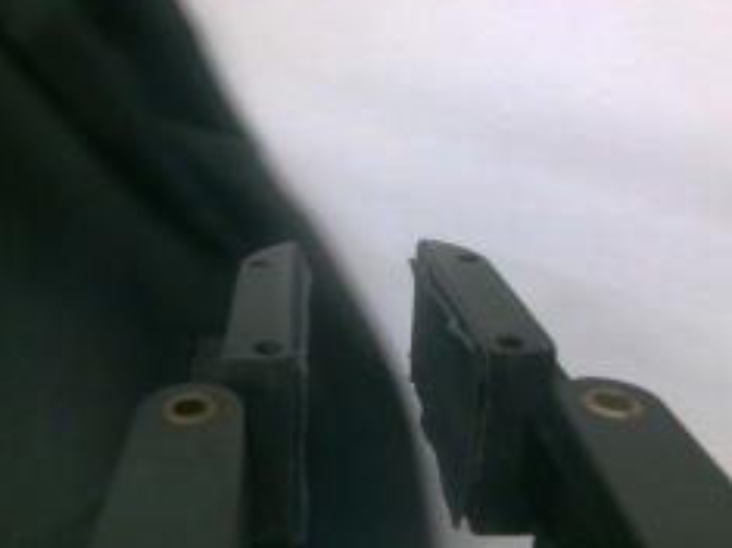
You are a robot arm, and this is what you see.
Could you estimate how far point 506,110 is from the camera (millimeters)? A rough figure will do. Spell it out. One hundred seventy millimetres.
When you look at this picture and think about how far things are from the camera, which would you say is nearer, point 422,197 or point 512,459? Point 512,459.
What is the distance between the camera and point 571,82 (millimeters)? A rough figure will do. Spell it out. One hundred seventy-three millimetres.
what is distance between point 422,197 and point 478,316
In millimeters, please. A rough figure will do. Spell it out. Eighty-three millimetres.
